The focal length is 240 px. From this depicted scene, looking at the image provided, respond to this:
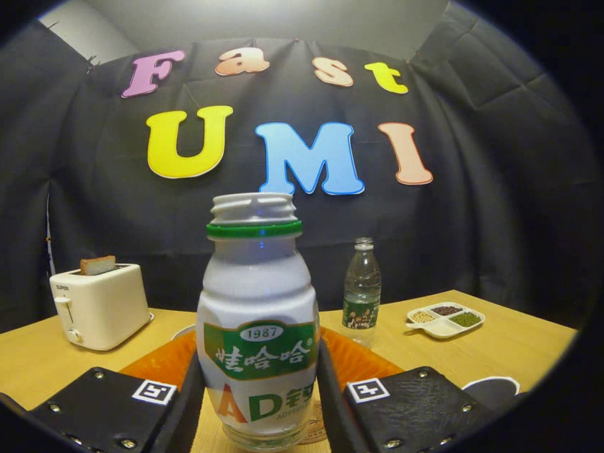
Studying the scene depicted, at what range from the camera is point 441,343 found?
31.9 centimetres

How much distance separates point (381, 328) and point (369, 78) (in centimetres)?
111.8

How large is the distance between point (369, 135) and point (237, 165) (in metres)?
0.50

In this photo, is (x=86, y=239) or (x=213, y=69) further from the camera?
(x=213, y=69)

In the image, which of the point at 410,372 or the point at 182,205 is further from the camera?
the point at 182,205

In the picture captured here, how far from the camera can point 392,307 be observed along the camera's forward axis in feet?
1.78

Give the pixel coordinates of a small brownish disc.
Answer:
[314,428]

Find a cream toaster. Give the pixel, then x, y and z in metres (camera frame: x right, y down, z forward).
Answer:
[99,312], at (-0.310, 0.156, 0.246)

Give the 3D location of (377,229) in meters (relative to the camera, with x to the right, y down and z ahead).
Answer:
(0.256, 0.008, 0.771)

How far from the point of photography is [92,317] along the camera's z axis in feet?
0.75

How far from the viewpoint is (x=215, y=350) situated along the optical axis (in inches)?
3.17

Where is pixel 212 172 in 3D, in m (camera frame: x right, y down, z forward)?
(-0.275, -0.199, 0.687)

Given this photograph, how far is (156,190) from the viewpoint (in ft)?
2.09

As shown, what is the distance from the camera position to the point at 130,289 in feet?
1.12

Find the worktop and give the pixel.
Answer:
[28, 363]

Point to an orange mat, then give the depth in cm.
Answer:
(157,366), 7.4 cm

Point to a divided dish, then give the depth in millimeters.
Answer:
(444, 319), 392 millimeters

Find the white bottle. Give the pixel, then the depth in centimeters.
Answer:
[259, 326], 8.0 centimeters

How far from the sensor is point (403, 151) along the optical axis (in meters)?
0.82

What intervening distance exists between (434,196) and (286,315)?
3.084ft

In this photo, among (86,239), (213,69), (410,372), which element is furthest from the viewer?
(213,69)

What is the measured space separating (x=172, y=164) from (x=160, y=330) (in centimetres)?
57.6

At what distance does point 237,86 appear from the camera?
74.3 centimetres
